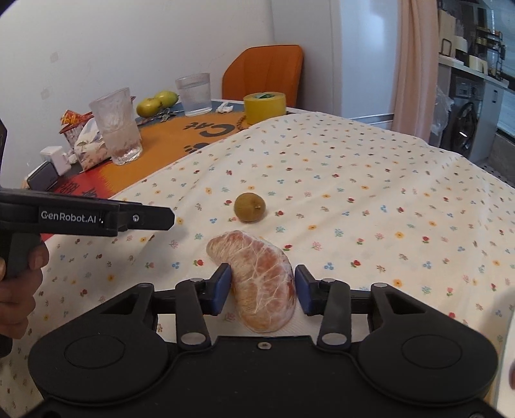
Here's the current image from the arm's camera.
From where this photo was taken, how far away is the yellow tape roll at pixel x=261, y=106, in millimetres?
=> About 398 mm.
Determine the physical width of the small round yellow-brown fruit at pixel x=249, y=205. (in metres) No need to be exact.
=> Roughly 0.03 m.
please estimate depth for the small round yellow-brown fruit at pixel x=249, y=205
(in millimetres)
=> Somewhere near 208 mm.
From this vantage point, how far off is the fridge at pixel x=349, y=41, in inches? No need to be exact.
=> Depth: 25 in.
